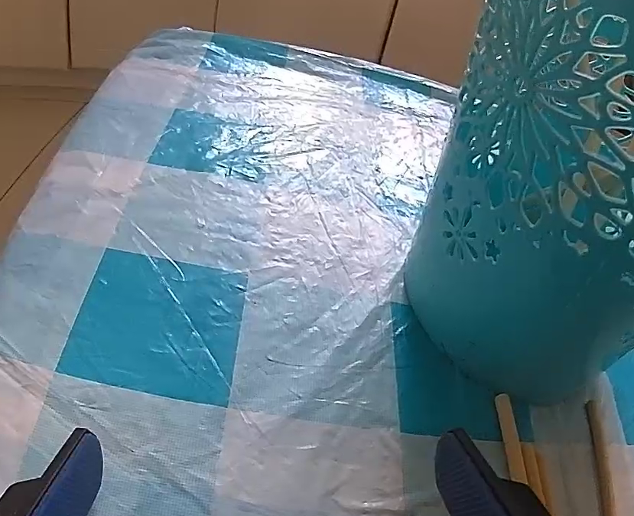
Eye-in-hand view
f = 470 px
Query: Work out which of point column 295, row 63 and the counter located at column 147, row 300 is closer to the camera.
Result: The counter located at column 147, row 300
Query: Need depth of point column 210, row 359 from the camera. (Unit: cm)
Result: 14.3 centimetres
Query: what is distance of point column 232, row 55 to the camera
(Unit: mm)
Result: 303 millimetres
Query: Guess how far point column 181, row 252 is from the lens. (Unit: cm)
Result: 17.2 centimetres
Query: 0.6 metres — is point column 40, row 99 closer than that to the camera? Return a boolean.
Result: False
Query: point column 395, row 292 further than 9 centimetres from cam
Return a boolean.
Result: True
